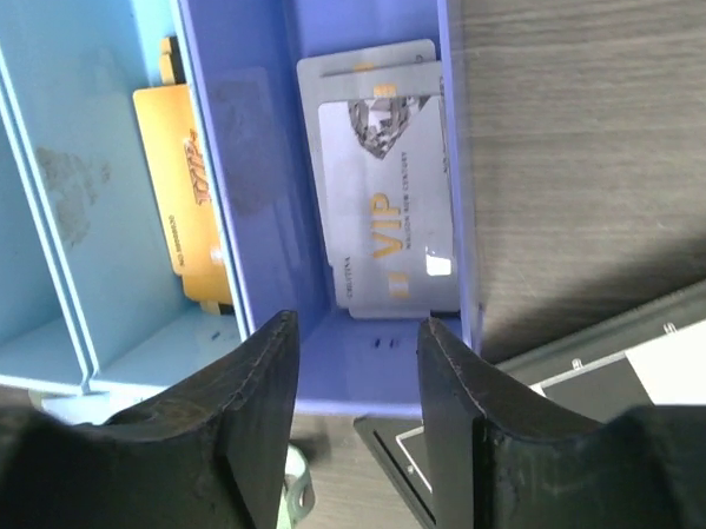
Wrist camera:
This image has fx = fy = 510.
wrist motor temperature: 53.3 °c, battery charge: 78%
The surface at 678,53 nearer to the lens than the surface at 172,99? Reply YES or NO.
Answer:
YES.
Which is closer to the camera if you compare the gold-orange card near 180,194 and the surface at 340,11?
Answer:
The surface at 340,11.
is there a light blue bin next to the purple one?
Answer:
yes, there is
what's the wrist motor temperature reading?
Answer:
the wrist motor is at 53.3 °c.
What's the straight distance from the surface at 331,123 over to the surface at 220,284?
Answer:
9.4 centimeters.
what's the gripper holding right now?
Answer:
nothing
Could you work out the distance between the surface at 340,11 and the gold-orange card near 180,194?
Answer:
10.4 centimeters.
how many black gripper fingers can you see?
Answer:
two
